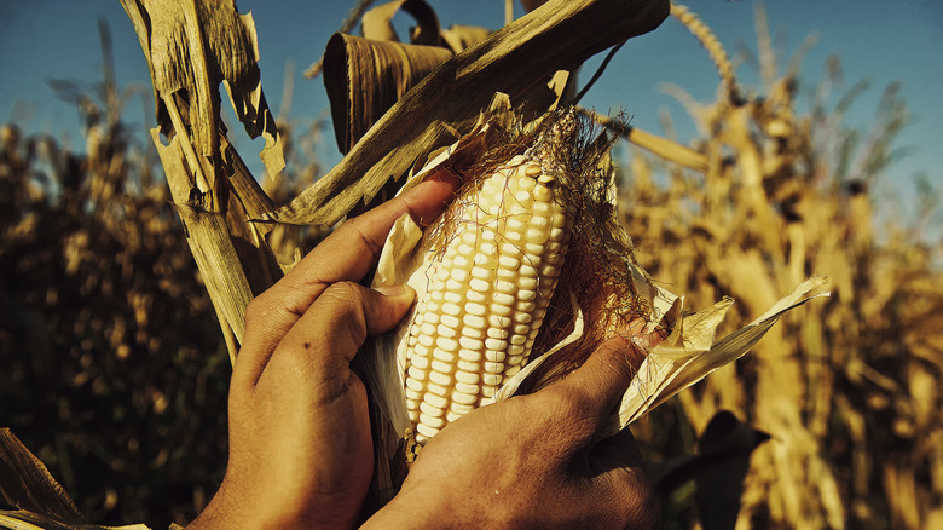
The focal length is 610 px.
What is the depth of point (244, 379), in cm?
22.4
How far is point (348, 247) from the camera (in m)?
0.24
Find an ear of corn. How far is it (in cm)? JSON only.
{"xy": [485, 294], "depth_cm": 23.6}
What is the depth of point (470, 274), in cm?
23.7
